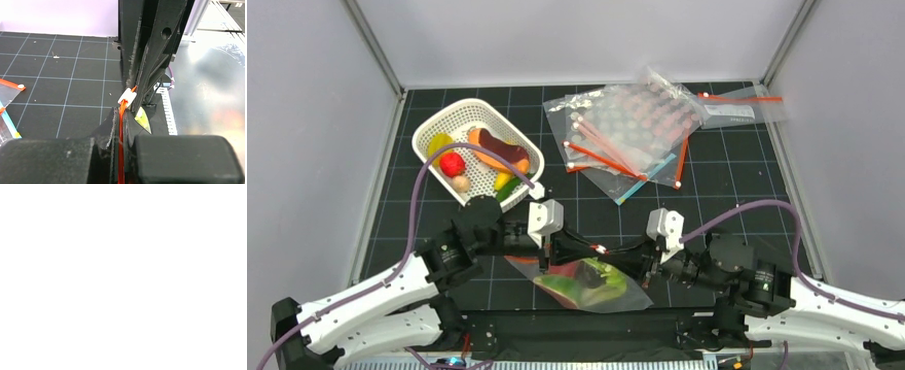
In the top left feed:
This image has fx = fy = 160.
What is the depth value of the white slider near (126, 97)?
(A) 4.4 cm
(B) 7.8 cm
(C) 13.9 cm

C

From this vantage point, how far off is pixel (15, 39)?
(A) 63.2 cm
(B) 121.1 cm

A

Distance from the white slider near (126, 97) to pixel (95, 51)?
(A) 27.5 cm
(B) 51.9 cm

B

Tell me how far it is between pixel (107, 46) and pixel (71, 11).
(A) 21.4 cm
(B) 11.6 cm

A

